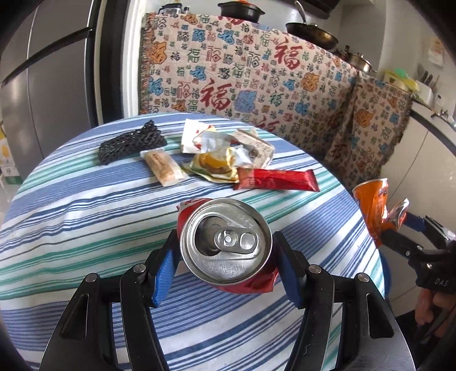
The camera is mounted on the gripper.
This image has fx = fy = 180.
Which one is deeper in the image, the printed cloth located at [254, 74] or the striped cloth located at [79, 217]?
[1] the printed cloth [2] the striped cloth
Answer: 1
